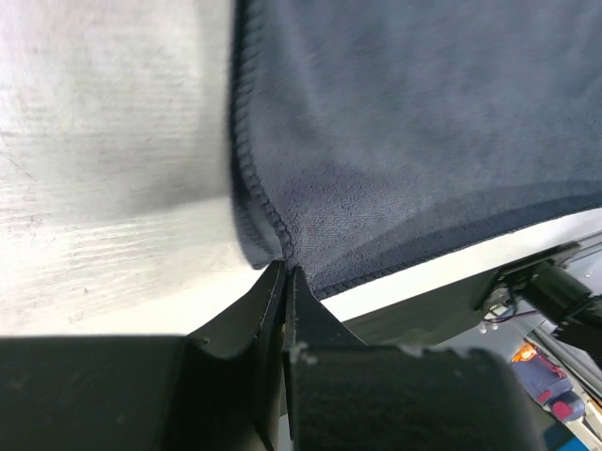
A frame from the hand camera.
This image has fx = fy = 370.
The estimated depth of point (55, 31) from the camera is 10.7 cm.
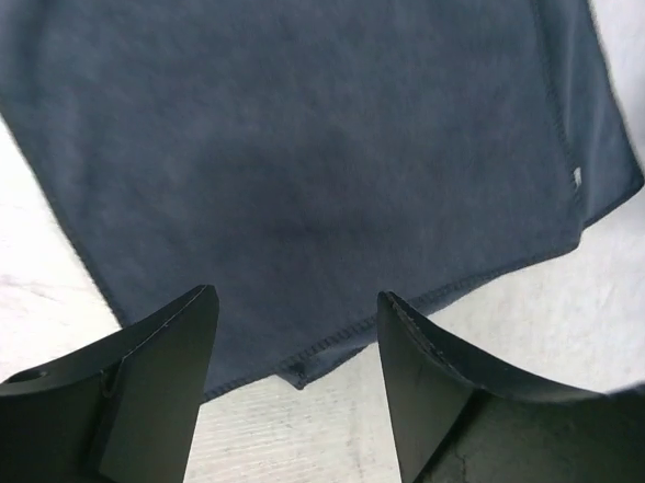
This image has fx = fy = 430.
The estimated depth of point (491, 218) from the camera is 27.5 cm.
